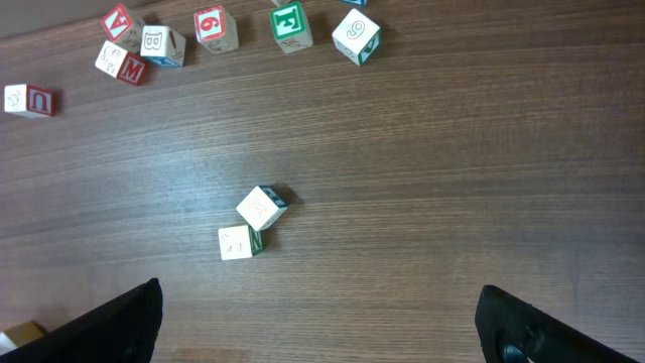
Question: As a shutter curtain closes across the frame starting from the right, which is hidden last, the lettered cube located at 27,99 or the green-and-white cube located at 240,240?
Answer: the lettered cube

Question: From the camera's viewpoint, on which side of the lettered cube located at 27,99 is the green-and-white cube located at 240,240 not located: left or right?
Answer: left

